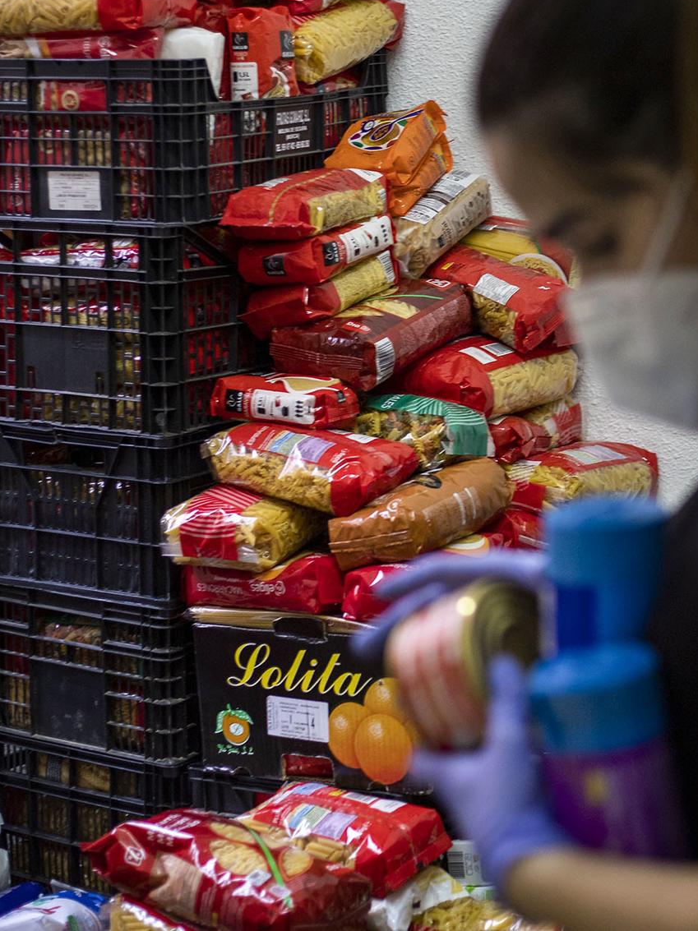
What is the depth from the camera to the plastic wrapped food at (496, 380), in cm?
313.5
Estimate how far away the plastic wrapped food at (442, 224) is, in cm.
330.5
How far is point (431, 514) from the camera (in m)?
2.79
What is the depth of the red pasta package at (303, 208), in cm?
292.4
